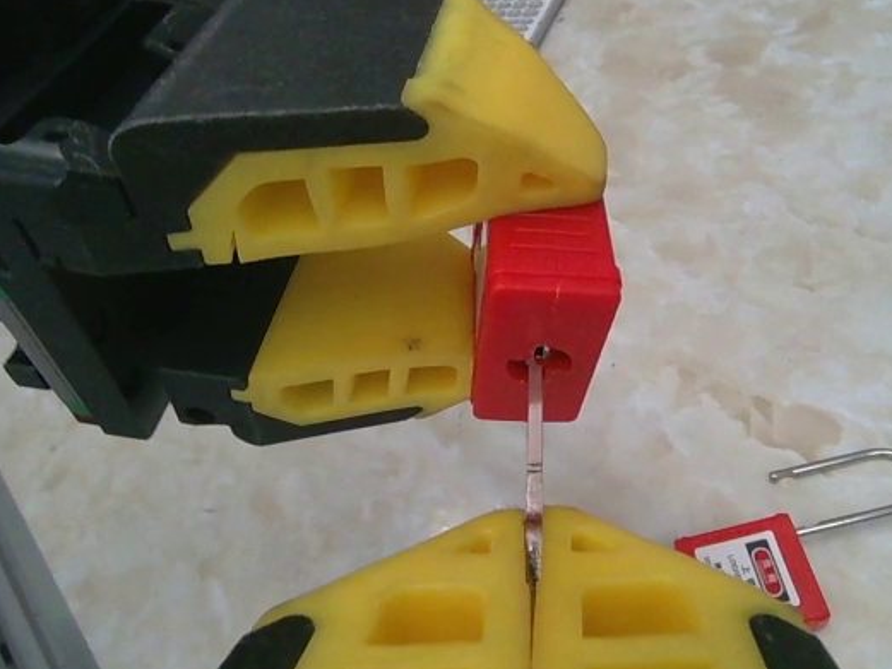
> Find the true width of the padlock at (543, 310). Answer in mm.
Roughly 21 millimetres.
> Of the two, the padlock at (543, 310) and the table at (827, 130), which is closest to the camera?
The padlock.
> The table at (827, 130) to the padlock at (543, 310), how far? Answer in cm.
Roughly 35.2 centimetres.
